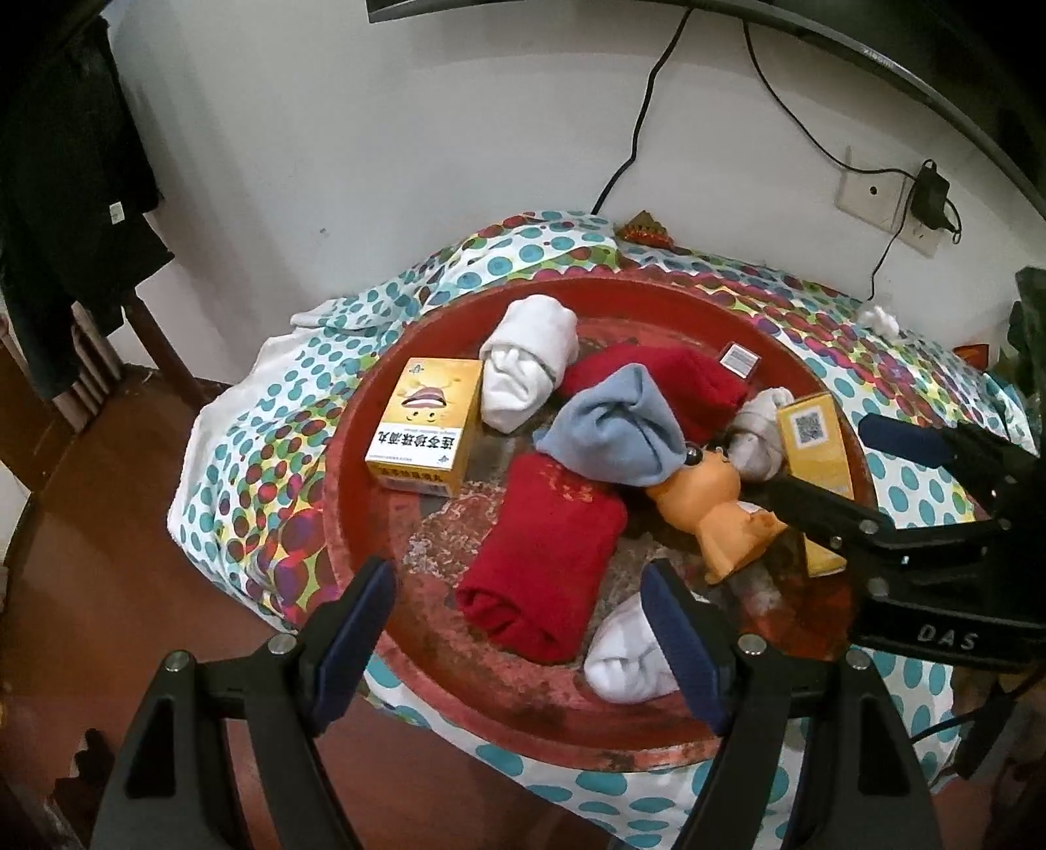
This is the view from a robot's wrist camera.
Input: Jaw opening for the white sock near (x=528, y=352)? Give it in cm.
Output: 5.1 cm, roughly.
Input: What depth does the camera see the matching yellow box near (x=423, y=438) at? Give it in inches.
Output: It's 8.3 in away.
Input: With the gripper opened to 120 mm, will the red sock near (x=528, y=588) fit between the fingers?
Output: yes
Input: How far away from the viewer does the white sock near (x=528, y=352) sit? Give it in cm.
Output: I'd say 22.8 cm.
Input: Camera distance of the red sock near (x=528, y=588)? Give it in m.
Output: I'd estimate 0.142 m.
